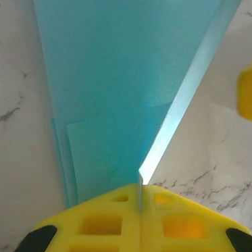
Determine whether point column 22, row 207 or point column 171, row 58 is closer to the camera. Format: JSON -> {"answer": "point column 22, row 207"}
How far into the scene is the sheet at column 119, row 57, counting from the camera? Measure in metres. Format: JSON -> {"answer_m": 0.097}
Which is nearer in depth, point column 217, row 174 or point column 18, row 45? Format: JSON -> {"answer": "point column 18, row 45"}
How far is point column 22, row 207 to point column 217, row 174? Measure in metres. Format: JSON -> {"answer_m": 0.086}
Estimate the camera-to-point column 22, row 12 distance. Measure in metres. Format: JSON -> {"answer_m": 0.078}
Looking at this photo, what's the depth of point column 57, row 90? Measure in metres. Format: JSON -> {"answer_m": 0.083}
